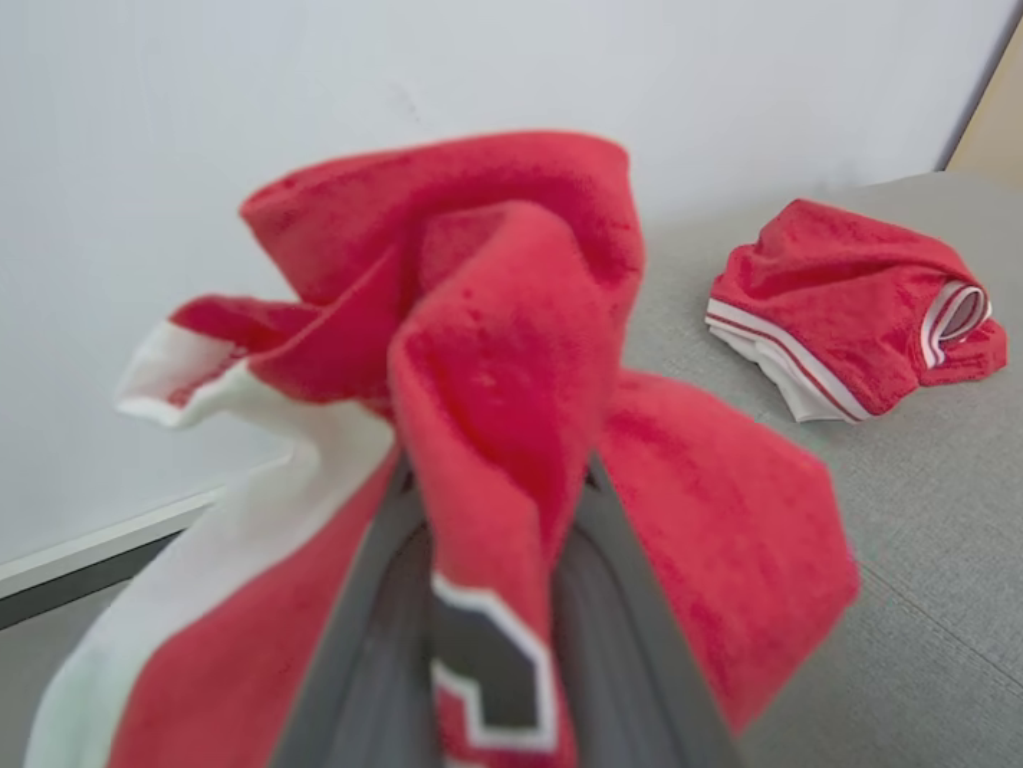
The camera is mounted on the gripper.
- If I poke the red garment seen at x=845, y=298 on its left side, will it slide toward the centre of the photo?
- No
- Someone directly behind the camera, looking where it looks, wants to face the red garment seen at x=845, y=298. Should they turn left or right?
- Right
